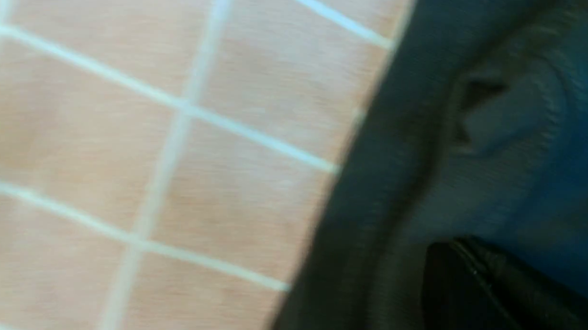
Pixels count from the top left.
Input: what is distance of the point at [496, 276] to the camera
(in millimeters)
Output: About 98 millimetres
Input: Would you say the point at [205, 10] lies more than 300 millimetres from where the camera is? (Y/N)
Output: N
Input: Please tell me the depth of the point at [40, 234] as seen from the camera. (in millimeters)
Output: About 117 millimetres
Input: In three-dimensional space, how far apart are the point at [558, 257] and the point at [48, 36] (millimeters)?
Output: About 153 millimetres
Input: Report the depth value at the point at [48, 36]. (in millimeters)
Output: About 109 millimetres
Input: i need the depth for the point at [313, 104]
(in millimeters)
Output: About 121 millimetres
